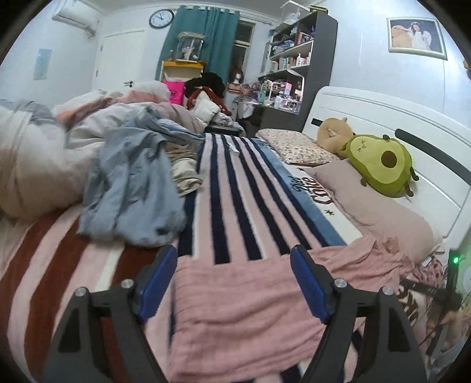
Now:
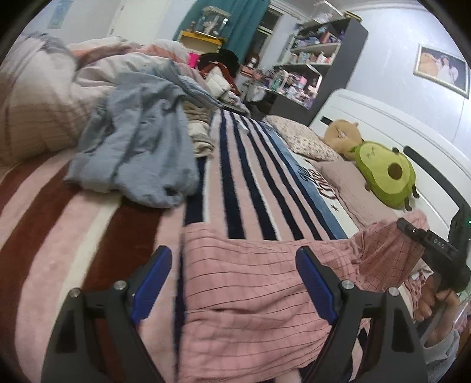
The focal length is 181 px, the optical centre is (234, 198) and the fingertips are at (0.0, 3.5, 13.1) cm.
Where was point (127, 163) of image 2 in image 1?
[124, 214]
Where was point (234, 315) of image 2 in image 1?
[211, 325]
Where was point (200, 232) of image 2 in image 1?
[184, 264]
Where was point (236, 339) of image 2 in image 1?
[213, 343]
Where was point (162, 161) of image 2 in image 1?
[152, 206]
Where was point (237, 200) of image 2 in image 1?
[224, 227]
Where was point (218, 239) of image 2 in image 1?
[197, 268]
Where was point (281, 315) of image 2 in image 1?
[263, 322]
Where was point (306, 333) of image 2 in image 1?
[291, 336]
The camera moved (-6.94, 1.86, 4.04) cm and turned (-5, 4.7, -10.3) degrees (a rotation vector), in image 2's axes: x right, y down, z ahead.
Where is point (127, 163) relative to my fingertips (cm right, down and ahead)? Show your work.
Same point in image 1: (124, 214)
Lens distortion: too large to triangulate
Depth ≈ 24.5 cm
Right of the camera ≈ -16.9 cm
Down from the camera ≈ -5.4 cm
From the fingertips = (right, down, depth) − fingertips = (-16.9, -5.4, 24.5) − (0.0, 3.5, 13.1) = (-16.9, -8.9, 11.4) cm
Would the fingertips close on that exact spot? no
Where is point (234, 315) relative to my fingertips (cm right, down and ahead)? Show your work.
Same point in image 1: (211, 325)
Lens distortion: too large to triangulate
Depth ≈ 13.6 cm
Right of the camera ≈ 0.0 cm
Down from the camera ≈ 10.4 cm
From the fingertips = (right, down, depth) − fingertips = (0.0, 10.4, 13.6) − (0.0, 3.5, 13.1) = (0.0, 6.9, 0.5) cm
Would the fingertips close on that exact spot? no
